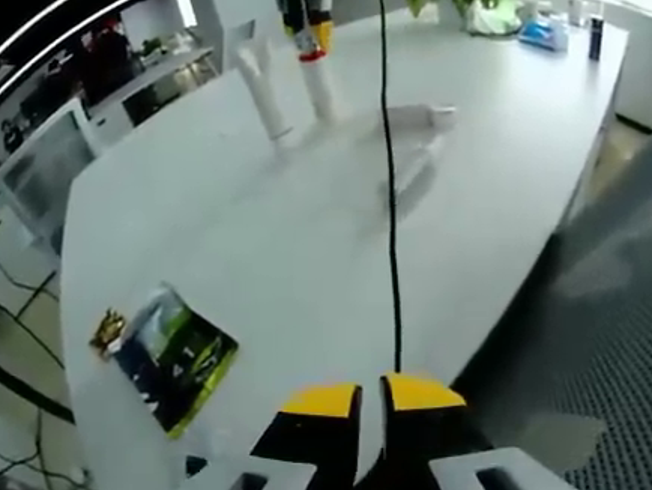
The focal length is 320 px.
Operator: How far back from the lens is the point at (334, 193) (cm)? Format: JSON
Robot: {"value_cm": 37.8}
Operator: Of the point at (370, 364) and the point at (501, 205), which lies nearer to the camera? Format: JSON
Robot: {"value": "point at (370, 364)"}
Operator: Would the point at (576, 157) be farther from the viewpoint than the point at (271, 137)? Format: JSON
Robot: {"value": false}
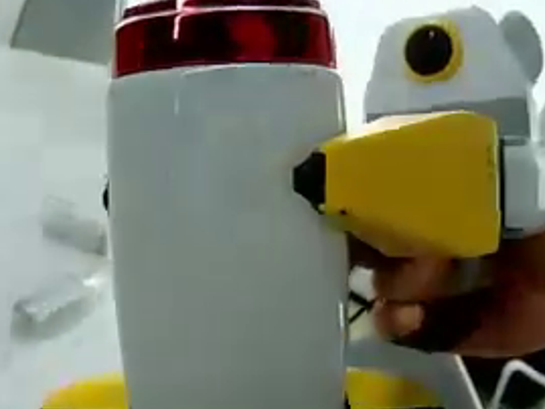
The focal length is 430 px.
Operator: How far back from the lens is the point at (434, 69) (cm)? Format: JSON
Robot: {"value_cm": 15.6}
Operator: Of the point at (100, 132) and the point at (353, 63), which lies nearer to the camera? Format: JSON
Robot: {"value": "point at (100, 132)"}
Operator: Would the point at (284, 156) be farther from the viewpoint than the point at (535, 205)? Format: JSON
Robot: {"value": false}
